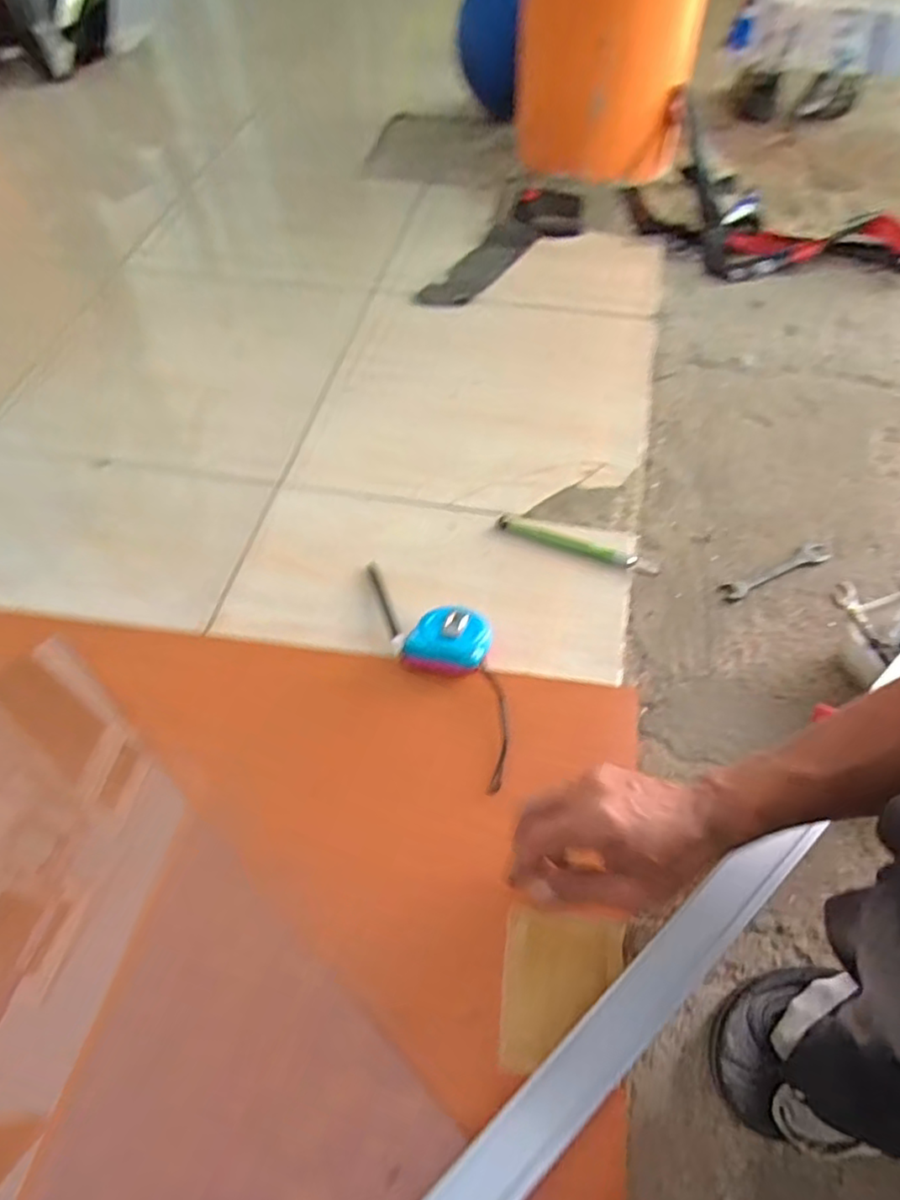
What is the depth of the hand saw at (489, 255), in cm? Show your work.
Edges: (413, 300), (580, 196)
Physical size across the line of sight ≈ 29.8 cm
Size in pixels = sqrt((580 - 413)^2 + (300 - 196)^2) = 197 px
Focal length ≈ 640 px
Depth = focal length * physical size / size in pixels = 640 * 29.8 / 197 = 96.8 cm
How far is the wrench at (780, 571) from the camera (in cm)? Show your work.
Edges: (720, 598), (829, 548)
Physical size across the line of sight ≈ 12.7 cm
Size in pixels = sqrt((829 - 720)^2 + (598 - 548)^2) = 120 px
Depth = focal length * physical size / size in pixels = 640 * 12.7 / 120 = 67.7 cm
